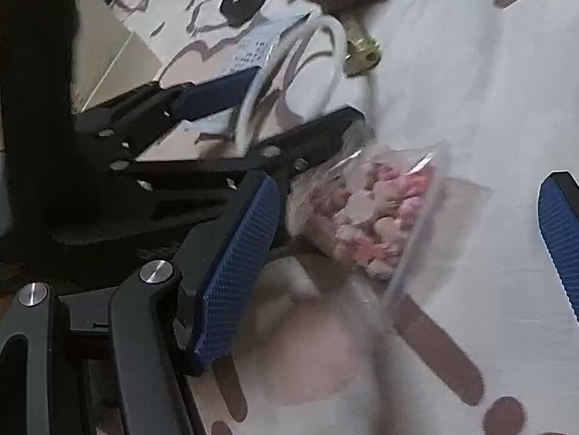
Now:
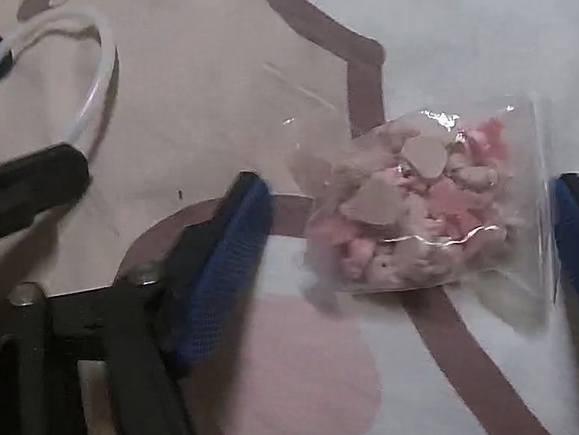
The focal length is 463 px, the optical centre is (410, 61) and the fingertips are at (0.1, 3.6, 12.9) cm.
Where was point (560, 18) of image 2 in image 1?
[460, 40]
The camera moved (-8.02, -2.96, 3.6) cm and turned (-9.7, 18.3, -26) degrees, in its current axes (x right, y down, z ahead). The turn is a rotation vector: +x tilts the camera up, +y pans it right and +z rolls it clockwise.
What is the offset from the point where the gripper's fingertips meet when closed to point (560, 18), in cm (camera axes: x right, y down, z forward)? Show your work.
Same point in image 1: (460, 40)
Lens distortion: small
With the camera's turn undone = (460, 40) rotated by (9.7, -18.3, 26) degrees = (337, -48)
Parallax in x = 337 - 560 = -223 px
Pixels from centre = 337 - 410 = -73 px
Depth = (focal length * move right - pixels from centre * move ahead) / parallax = (463 * (-8.02) - (-73) * 3.6) / (-223) = (-3713.26 - (-262.8)) / (-223) = -3450.46 / (-223) = 15.5 cm
Right of the camera: about 5.2 cm
Down from the camera: about -1.5 cm
Offset = (right, down, depth) - fingertips = (5.2, -1.5, 15.5) - (0.1, 3.6, 12.9) = (5.1, -5.1, 2.6) cm
Between the fingers? no
